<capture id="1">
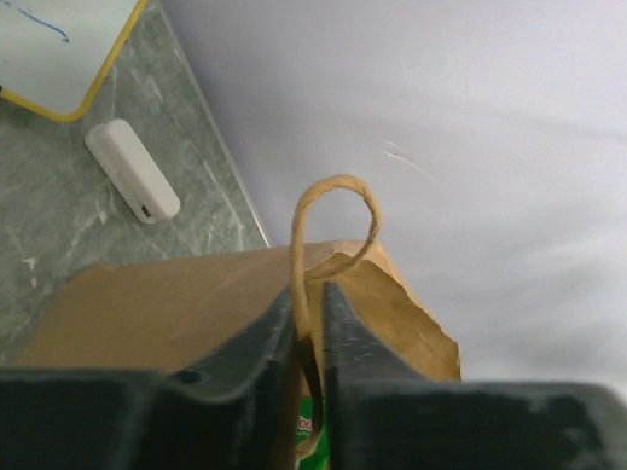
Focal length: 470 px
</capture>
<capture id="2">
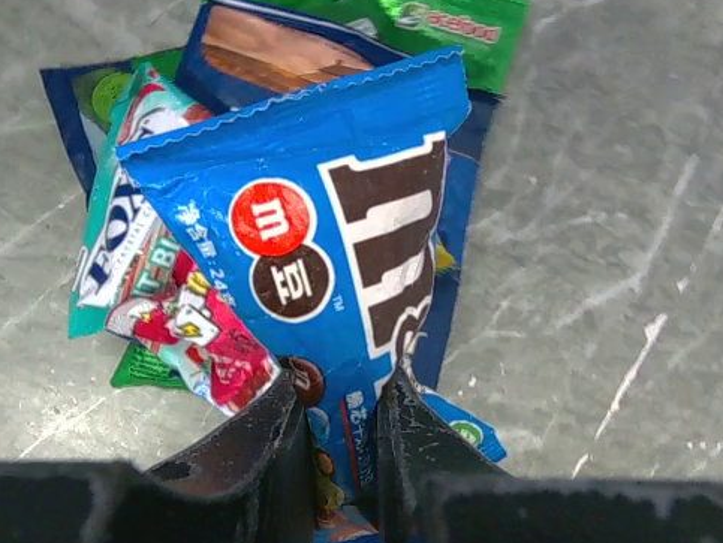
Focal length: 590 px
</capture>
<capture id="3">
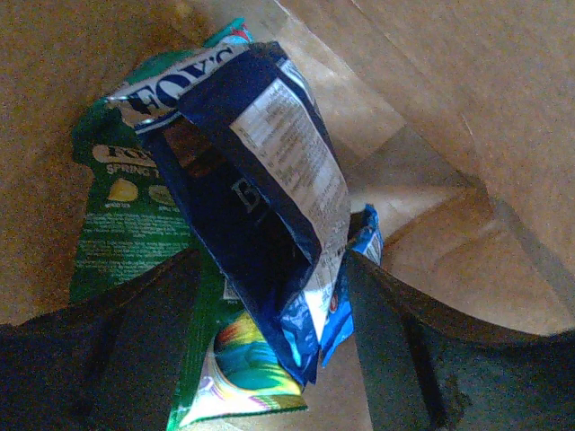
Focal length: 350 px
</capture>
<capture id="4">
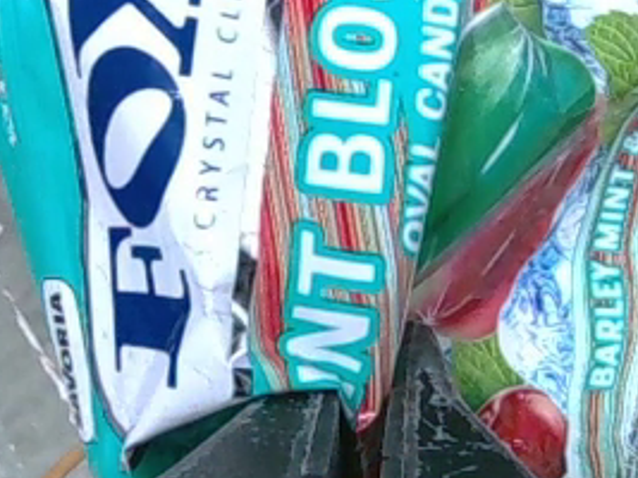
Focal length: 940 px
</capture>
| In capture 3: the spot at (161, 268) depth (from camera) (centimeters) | 11.8 |
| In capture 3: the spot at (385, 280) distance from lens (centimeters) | 10.9 |
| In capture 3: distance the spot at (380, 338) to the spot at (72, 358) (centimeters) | 7.3 |
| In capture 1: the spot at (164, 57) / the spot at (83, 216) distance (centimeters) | 21.5 |
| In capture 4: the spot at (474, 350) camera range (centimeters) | 15.0 |
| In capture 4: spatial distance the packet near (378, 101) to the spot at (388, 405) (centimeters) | 3.6 |
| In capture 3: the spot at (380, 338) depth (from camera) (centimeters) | 9.6 |
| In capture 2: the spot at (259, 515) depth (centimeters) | 6.5 |
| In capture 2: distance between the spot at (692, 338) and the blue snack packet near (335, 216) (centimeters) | 38.8 |
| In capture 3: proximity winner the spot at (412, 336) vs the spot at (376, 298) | spot at (412, 336) |
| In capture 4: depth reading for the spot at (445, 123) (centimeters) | 12.6 |
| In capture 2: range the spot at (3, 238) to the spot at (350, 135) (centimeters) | 32.2 |
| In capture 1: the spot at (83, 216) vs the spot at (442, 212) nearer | spot at (83, 216) |
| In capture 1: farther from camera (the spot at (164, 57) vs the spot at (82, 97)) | spot at (164, 57) |
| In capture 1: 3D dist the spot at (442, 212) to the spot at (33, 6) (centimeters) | 45.0 |
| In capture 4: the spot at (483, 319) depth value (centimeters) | 15.1 |
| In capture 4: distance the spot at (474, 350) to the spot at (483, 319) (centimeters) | 0.5 |
